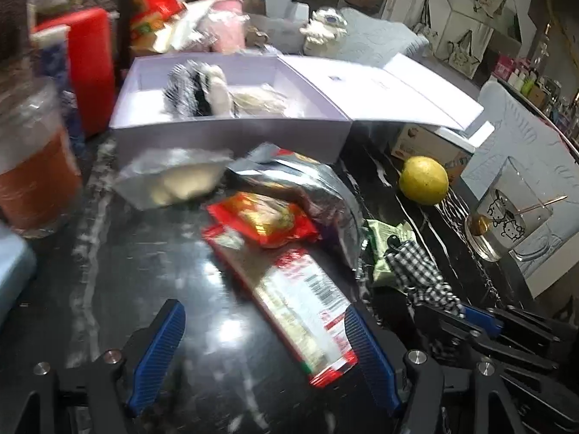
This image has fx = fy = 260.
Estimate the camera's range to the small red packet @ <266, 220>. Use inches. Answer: 6.0 in
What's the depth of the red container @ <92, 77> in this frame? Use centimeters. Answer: 20.5 cm
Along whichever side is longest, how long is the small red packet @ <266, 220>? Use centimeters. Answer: 8.0 cm
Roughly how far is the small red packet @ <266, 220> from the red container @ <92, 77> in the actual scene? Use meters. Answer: 0.253 m
